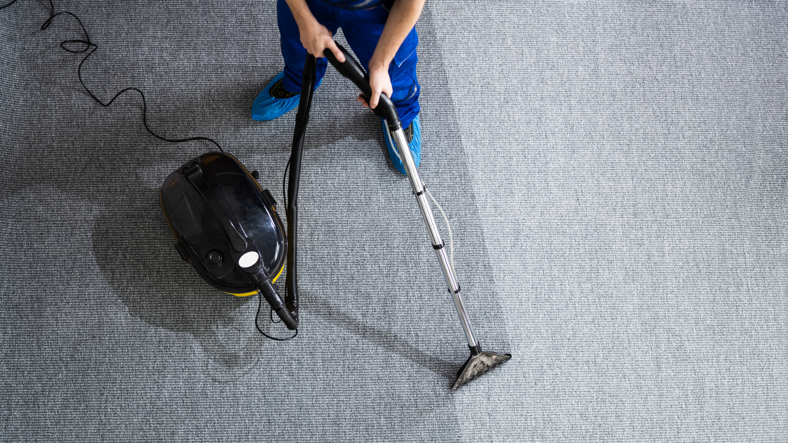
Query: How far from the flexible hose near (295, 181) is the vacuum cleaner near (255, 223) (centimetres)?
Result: 19.4 centimetres
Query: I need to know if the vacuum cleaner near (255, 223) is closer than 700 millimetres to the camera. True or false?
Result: false
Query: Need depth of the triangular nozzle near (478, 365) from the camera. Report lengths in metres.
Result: 1.680 metres
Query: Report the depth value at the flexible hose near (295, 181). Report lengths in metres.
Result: 1.633 metres
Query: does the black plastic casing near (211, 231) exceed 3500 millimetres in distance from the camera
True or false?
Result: false
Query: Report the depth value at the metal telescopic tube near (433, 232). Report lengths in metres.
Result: 1.405 metres
